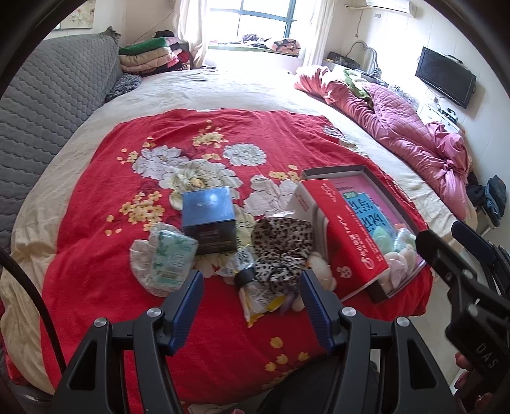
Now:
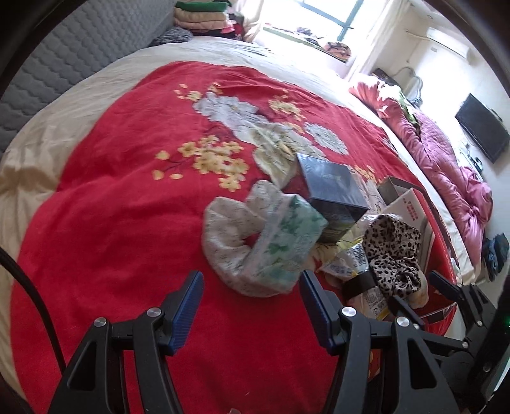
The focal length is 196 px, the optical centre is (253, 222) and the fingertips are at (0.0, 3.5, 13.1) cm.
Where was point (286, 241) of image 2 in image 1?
[160, 260]
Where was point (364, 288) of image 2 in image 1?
[244, 283]
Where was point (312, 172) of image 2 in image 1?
[188, 206]
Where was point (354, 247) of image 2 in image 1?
[241, 250]
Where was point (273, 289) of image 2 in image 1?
[165, 290]
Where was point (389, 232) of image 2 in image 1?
[271, 231]
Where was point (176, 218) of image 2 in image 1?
[118, 258]
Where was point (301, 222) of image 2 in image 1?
[167, 247]
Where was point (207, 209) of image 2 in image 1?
[130, 249]
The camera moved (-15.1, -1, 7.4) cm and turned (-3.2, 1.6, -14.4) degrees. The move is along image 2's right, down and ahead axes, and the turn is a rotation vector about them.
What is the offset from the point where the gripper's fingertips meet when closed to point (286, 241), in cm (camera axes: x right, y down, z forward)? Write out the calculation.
Same point in image 1: (160, 260)
Lens distortion: too large to triangulate
Estimated depth ≈ 14.3 cm
Right of the camera = (x − centre x) × depth ÷ focal length = (286 − 253) × 14.3 ÷ 196 = 2.4 cm
Down from the camera = (y − centre y) × depth ÷ focal length = (241 − 222) × 14.3 ÷ 196 = 1.4 cm
From the fingertips = (right, down, depth) − fingertips = (2.4, 1.4, 14.3) − (0.0, 3.5, 13.1) = (2.4, -2.1, 1.2) cm
Between the fingers? no
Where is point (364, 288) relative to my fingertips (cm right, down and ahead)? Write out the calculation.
Same point in image 1: (244, 283)
Lens distortion: too large to triangulate
Estimated depth ≈ 17.1 cm
Right of the camera ≈ 11.6 cm
Down from the camera ≈ 6.8 cm
From the fingertips = (right, down, depth) − fingertips = (11.6, 6.8, 17.1) − (0.0, 3.5, 13.1) = (11.6, 3.3, 4.0) cm
Between the fingers? no
